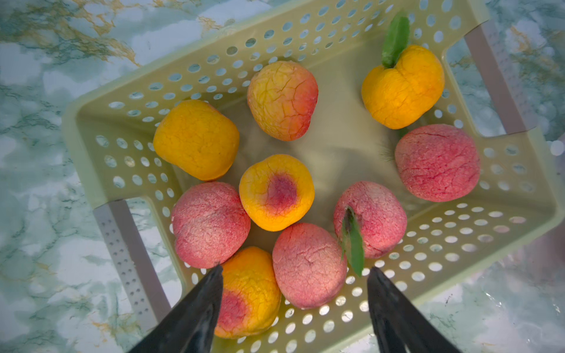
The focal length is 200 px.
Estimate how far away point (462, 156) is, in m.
0.162
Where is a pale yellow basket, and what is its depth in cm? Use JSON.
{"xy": [86, 159], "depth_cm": 12.6}
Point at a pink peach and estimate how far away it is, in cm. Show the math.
Position in the image: (305, 284)
Edges: (276, 281), (341, 247)
Span in pixels = sqrt((341 - 276)**2 + (281 - 247)**2) = 73 px
Actual span ~ 6.1 cm
Depth = focal length * actual span / span in pixels = 200 * 6.1 / 73 = 16.7 cm
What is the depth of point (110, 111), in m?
0.143
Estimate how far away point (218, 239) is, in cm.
16.0
